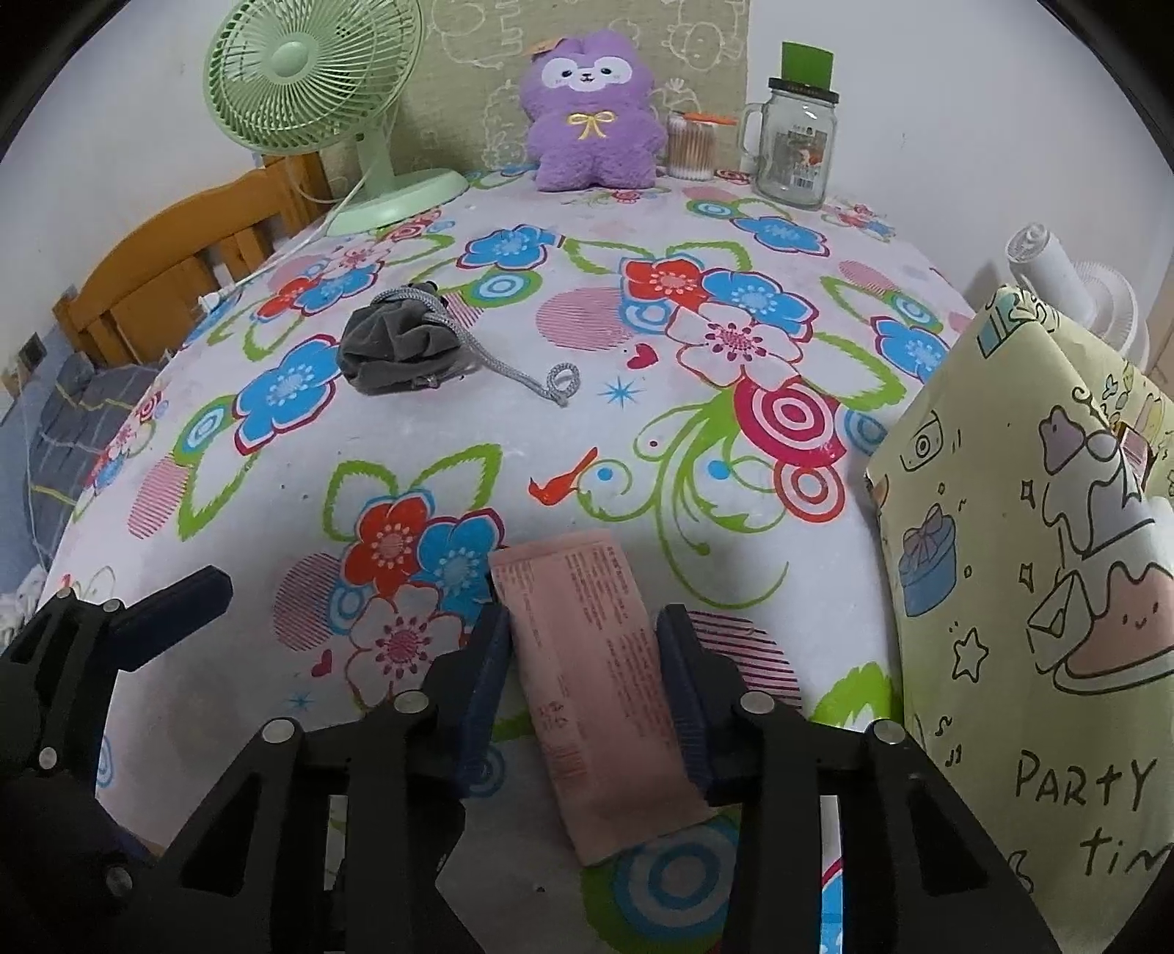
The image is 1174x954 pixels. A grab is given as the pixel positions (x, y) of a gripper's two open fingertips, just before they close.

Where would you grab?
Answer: [[365, 404], [462, 316]]

